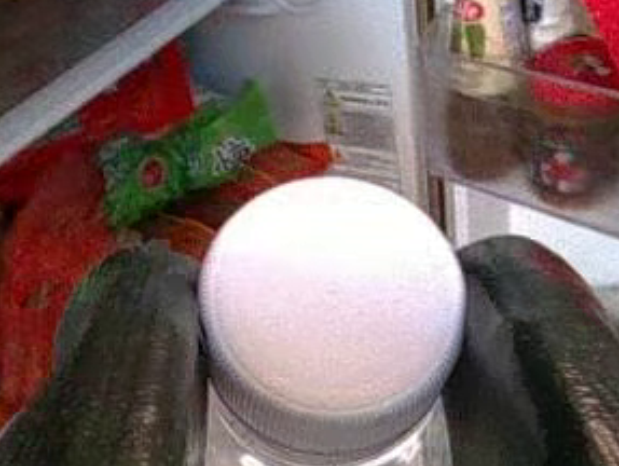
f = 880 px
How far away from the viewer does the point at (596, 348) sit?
Relative to the camera, the point at (596, 348) sits at a depth of 7.6 cm.
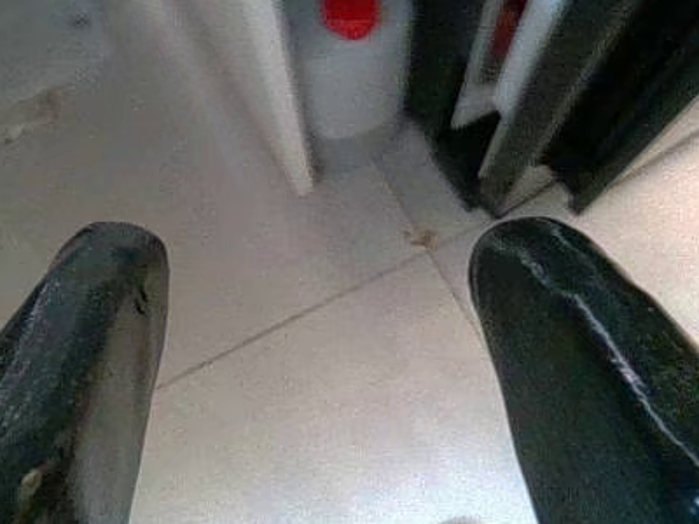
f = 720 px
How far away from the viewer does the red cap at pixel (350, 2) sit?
Relative to the camera, the red cap at pixel (350, 2) sits at a depth of 47.5 cm.
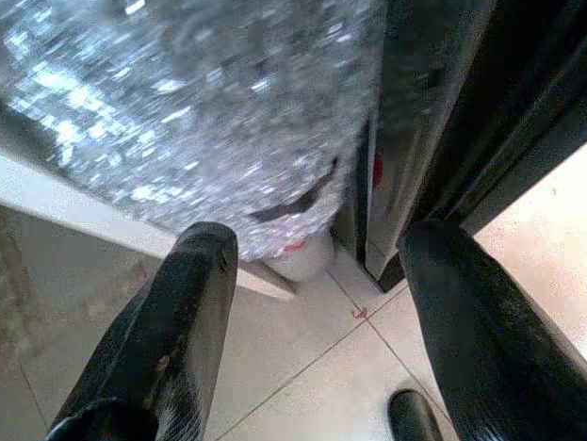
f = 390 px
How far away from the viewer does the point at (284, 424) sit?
Relative to the camera, the point at (284, 424) sits at a depth of 62.2 cm.
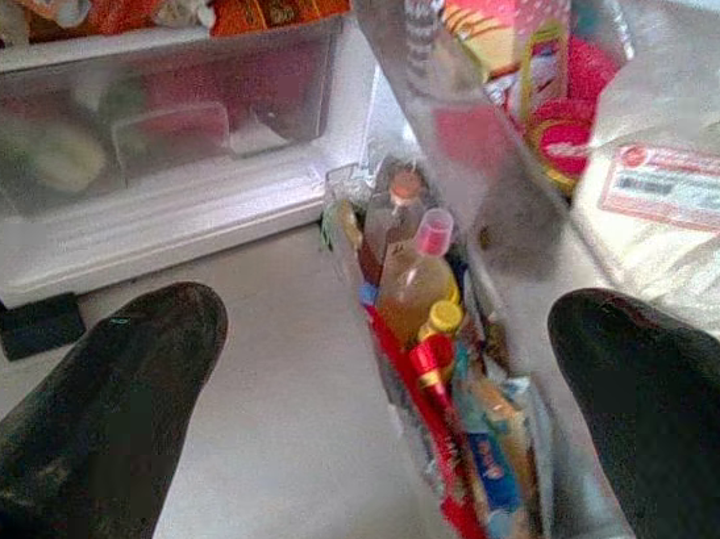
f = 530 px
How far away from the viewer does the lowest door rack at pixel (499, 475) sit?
Relative to the camera, the lowest door rack at pixel (499, 475) sits at a depth of 53.8 cm.
